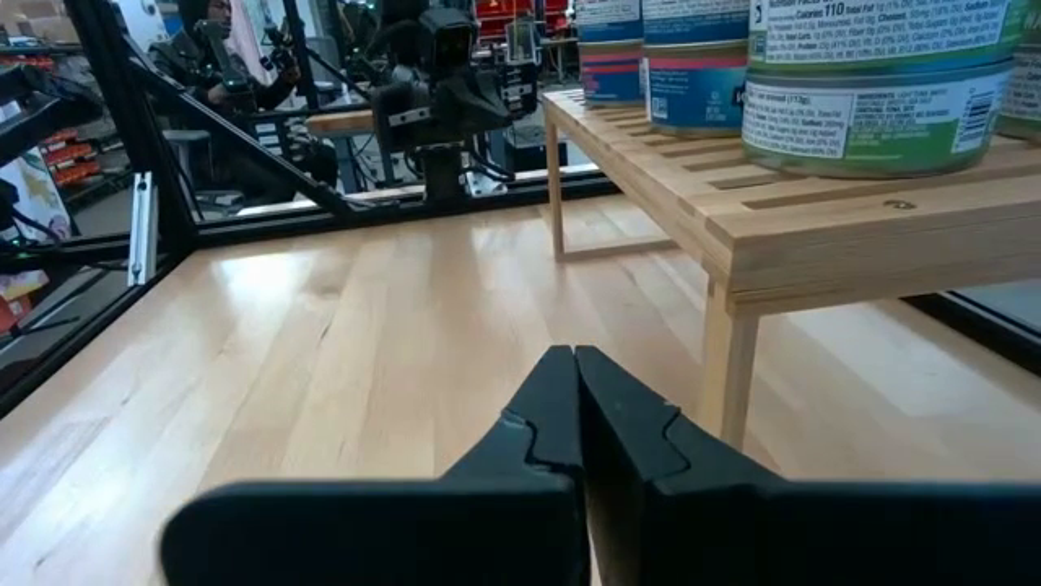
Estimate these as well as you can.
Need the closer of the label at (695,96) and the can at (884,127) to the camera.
The can

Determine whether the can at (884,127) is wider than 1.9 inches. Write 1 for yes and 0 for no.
0

